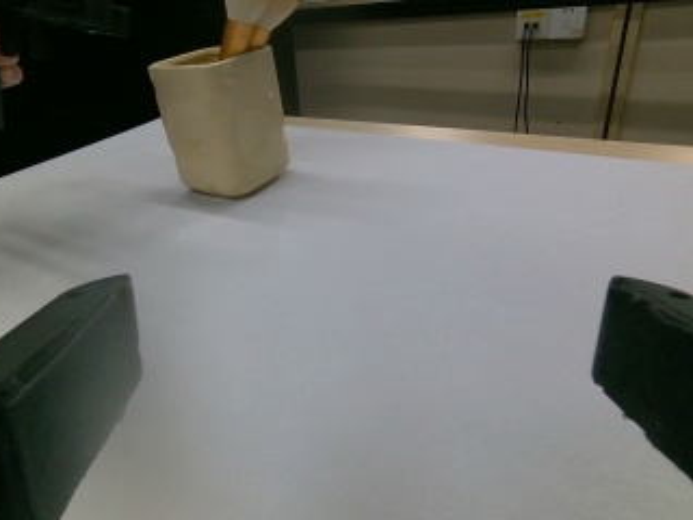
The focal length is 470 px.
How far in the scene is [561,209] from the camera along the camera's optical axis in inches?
12.65

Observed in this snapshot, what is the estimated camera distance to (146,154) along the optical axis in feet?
1.75

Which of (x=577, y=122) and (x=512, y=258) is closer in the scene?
(x=512, y=258)

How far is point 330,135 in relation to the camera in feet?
1.68

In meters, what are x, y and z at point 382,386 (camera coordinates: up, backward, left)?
(-0.055, -0.204, -0.015)

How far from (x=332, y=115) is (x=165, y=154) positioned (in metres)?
1.33

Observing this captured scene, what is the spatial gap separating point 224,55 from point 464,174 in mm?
215

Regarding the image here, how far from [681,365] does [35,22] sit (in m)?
0.44

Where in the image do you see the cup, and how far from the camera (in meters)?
[221,120], 0.351 meters

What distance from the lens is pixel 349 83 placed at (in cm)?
167.2

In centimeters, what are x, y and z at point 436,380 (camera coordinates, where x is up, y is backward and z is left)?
(-5.2, -20.4, -3.8)

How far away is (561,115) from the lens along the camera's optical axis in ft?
4.54

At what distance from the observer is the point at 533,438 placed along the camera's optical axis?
0.578 ft

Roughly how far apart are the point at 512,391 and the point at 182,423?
0.452 ft

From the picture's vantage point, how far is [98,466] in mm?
181

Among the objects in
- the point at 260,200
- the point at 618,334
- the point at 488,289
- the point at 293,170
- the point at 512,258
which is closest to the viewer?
the point at 618,334

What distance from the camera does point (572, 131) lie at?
1390 mm
